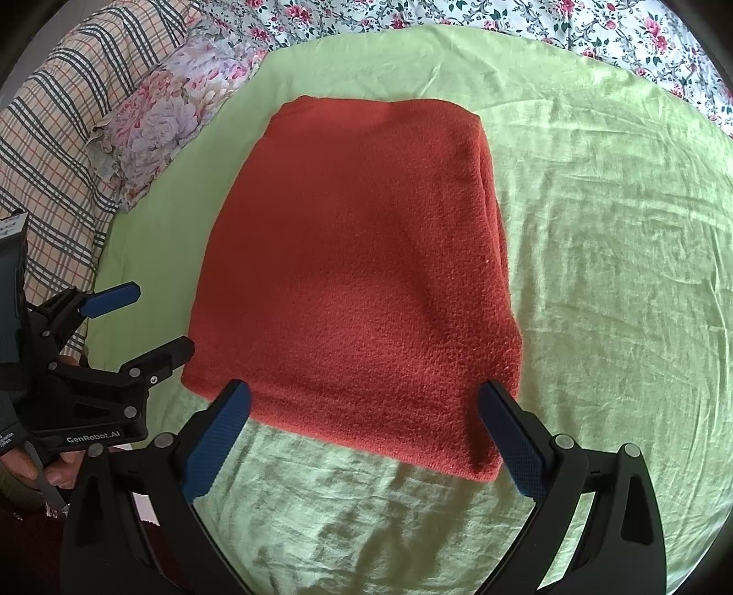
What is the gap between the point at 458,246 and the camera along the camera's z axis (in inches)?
5.91

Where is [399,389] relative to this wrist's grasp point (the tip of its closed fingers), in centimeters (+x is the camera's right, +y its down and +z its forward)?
(1.7, 0.9, 1.1)

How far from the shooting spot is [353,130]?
0.734 feet

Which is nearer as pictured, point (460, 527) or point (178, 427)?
point (460, 527)

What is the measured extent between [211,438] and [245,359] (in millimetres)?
105

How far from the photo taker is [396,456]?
0.131m

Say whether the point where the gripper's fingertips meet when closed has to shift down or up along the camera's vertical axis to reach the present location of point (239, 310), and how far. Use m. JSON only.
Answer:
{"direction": "up", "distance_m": 0.031}

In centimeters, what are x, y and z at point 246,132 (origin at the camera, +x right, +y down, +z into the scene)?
(-17.7, -25.4, 33.9)

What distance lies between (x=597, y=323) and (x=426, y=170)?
0.517ft

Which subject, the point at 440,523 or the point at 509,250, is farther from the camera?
the point at 509,250

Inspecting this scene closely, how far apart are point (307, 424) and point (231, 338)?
0.083 meters

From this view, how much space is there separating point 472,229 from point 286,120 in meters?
0.244

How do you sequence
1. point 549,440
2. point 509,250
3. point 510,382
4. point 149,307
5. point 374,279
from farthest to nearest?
point 149,307 > point 509,250 > point 374,279 > point 510,382 > point 549,440

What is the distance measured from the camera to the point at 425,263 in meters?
0.151

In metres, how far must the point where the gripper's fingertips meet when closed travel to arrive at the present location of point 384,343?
0.026

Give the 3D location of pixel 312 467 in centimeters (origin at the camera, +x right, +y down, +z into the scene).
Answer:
(-3.5, 11.4, 16.7)

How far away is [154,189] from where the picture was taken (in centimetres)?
40.0

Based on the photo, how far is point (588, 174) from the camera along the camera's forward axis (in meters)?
0.173

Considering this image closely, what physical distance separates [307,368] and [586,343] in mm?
175

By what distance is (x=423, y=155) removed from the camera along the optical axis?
18.4 centimetres

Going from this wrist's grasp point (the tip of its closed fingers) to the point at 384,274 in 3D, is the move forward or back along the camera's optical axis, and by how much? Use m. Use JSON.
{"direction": "forward", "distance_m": 0.027}

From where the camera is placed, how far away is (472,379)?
0.416 ft

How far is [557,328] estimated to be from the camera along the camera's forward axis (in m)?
0.149

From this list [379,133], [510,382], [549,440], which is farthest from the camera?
[379,133]

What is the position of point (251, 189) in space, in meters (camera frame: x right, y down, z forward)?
(-0.098, -0.098, 0.217)

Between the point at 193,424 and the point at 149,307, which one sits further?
the point at 149,307

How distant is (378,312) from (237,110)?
47.1 centimetres
